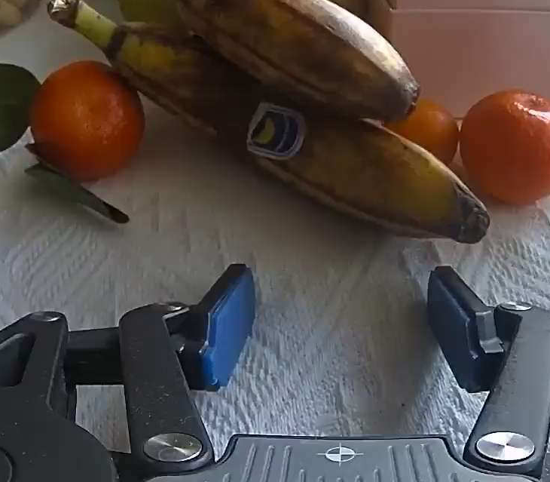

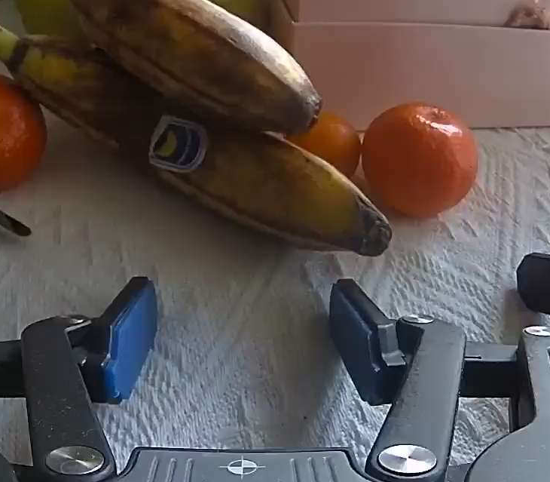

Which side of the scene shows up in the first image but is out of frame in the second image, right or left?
left

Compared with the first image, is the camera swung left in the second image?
no

